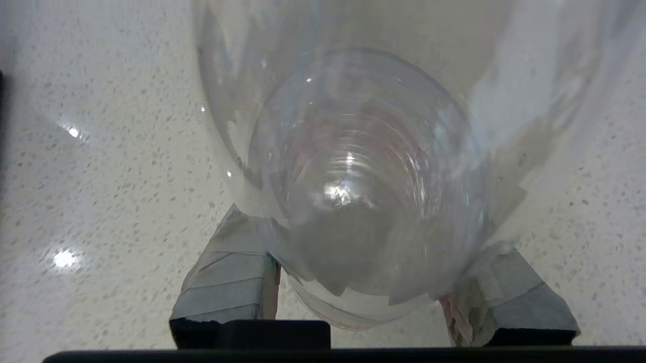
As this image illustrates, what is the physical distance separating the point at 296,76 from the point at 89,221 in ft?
0.439

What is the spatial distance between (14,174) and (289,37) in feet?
0.544

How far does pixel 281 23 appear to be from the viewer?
19.5cm

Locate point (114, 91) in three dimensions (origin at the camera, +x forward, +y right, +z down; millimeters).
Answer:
(184, -121, -53)

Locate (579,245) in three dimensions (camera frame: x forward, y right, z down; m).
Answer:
(0.158, 0.125, 0.030)

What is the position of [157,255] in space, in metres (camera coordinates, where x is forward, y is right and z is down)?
(0.161, -0.084, 0.036)

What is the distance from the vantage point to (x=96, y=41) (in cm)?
19.5

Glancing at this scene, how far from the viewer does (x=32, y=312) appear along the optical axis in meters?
0.147

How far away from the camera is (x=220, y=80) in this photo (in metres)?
0.187

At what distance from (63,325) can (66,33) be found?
0.171m

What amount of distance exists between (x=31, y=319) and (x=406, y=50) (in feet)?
0.787

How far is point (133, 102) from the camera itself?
182 mm

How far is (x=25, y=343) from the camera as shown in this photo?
14.2 cm

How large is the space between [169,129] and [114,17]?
0.091 metres

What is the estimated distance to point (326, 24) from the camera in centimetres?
19.4

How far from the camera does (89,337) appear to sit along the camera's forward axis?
14.6 cm

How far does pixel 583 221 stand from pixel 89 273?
248 millimetres

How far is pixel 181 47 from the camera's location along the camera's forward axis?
0.634 ft

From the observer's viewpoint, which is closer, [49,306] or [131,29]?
[49,306]
